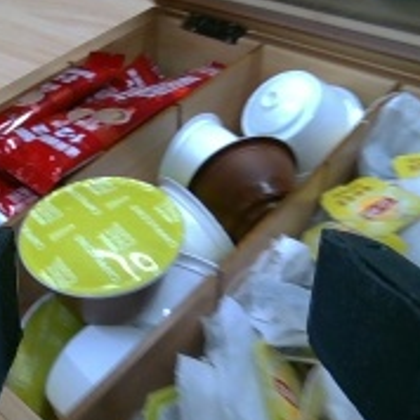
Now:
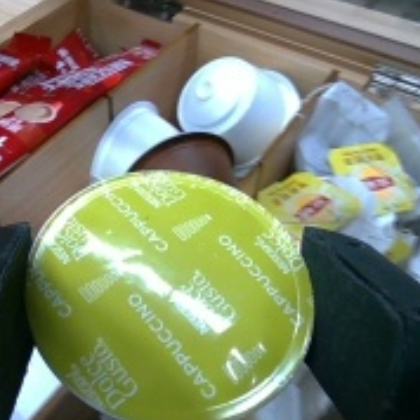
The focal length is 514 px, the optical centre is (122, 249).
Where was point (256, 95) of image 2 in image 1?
[319, 105]
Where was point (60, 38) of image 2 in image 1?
[130, 60]
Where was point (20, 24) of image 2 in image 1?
[94, 46]
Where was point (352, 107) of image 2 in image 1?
[416, 117]
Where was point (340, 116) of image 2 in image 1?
[404, 127]
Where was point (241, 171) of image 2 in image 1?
[304, 173]
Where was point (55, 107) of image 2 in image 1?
[129, 111]
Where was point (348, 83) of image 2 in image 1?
[411, 94]
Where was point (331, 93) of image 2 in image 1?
[395, 102]
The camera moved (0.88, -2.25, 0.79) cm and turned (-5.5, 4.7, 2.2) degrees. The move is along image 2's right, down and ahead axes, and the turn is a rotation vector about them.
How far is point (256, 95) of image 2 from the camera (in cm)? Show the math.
Match in image 1: (319, 105)
Lens distortion: small
Corrected for the turn = (319, 105) rotated by (5.5, -4.7, -2.2) degrees = (271, 48)
Parallax in y = 48 − 95 = -47 px
Pixels from centre = 48 − 249 = -201 px
Depth = (focal length × move down − pixels from centre × move ahead) ÷ parallax = (514 × (-2.25) − (-201) × 0.79) ÷ (-47) = (-1156.5 − (-158.79)) ÷ (-47) = -997.71 ÷ (-47) = 21.2 cm
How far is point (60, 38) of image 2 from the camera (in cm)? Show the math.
Match in image 1: (130, 60)
Lens distortion: small
Corrected for the turn = (130, 60) rotated by (5.5, -4.7, -2.2) degrees = (79, 2)
Parallax in y = 2 − 38 = -36 px
Pixels from centre = 2 − 249 = -247 px
Depth = (focal length × move down − pixels from centre × move ahead) ÷ parallax = (514 × (-2.25) − (-247) × 0.79) ÷ (-36) = (-1156.5 − (-195.13)) ÷ (-36) = -961.37 ÷ (-36) = 26.7 cm
